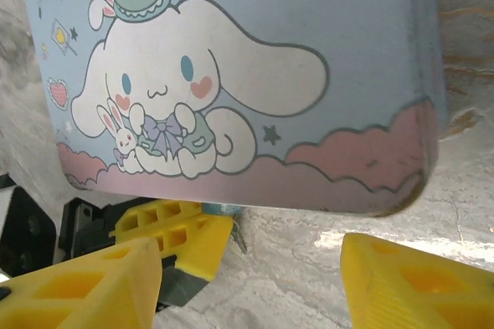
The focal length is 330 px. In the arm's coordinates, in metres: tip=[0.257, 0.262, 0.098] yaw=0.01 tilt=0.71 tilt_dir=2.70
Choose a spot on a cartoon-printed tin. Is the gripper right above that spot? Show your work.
Cartoon-printed tin: at (239, 65)
Where the gripper would land: (265, 242)
Error right in the image ≈ -0.007 m
Error up in the image ≈ 0.053 m
Image right, in the arm's axes = (cos(yaw), sin(yaw)) = (cos(0.01), sin(0.01)) = (1.000, 0.010)
Image up, in the arm's axes = (-sin(yaw), cos(yaw)) = (-0.010, 1.000)
Move = error right × image right + error up × image up = -0.007 × (1.000, 0.010) + 0.053 × (-0.010, 1.000) = (-0.008, 0.053) m
Target = tip + move = (0.257, 0.262) + (-0.008, 0.053) = (0.249, 0.315) m
Distance to move = √((-0.008)² + 0.053²) = 0.054 m
Lined up (within 0.02 m)? 0.054 ≥ 0.02, so no
